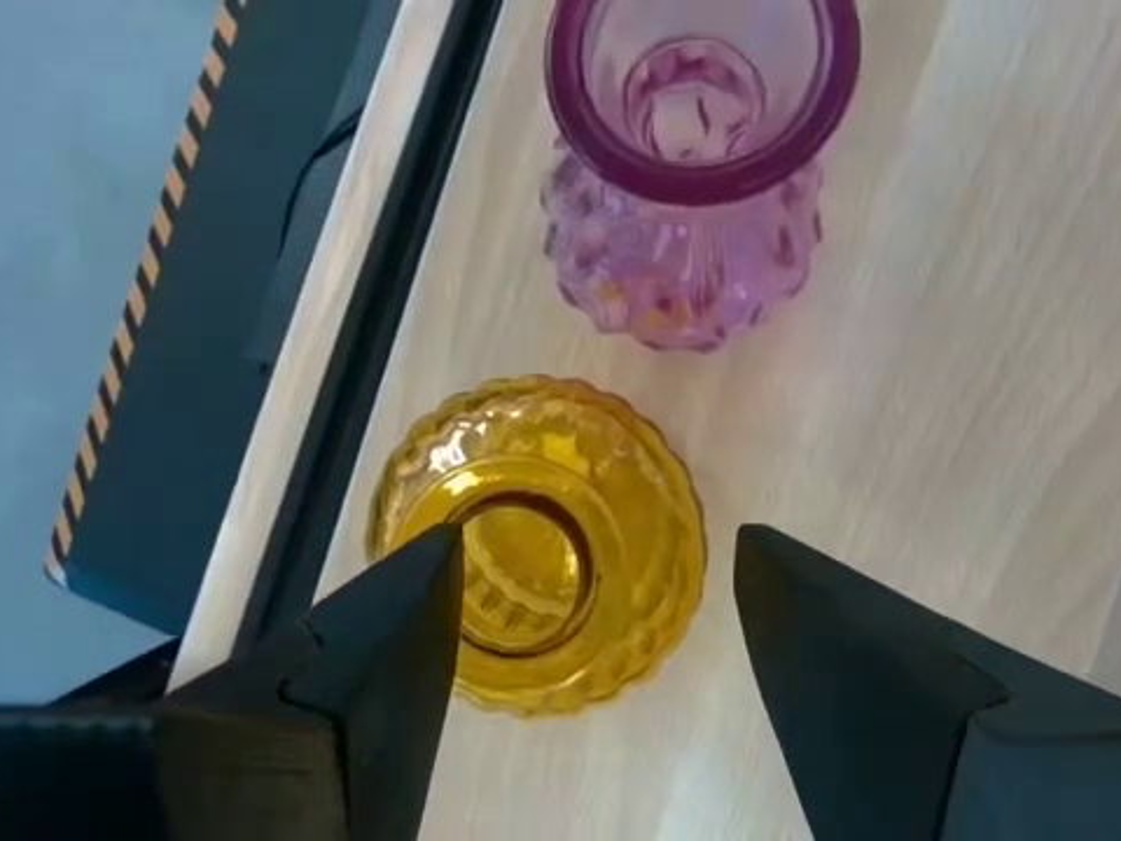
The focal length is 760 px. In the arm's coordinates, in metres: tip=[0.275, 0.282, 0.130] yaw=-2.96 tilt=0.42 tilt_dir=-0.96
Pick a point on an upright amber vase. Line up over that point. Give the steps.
Upright amber vase: at (538, 543)
Going straight down, the gripper lands at: (615, 553)
Gap right in the picture ≈ -0.012 m
Gap up in the picture ≈ 0.001 m
Picture right, in the arm's axes = (cos(yaw), sin(yaw)) = (cos(-2.96), sin(-2.96)) = (-0.984, -0.181)
Picture up, in the arm's axes = (-sin(yaw), cos(yaw)) = (0.181, -0.984)
Move = gap right × picture right + gap up × picture up = -0.012 × (-0.984, -0.181) + 0.001 × (0.181, -0.984) = (0.012, 0.001) m
New position = tip + move = (0.275, 0.282) + (0.012, 0.001) = (0.287, 0.283) m
Distance to move = √(0.012² + 0.001²) = 0.012 m
Lined up before moving (within 0.02 m)? 0.012 < 0.02, so yes
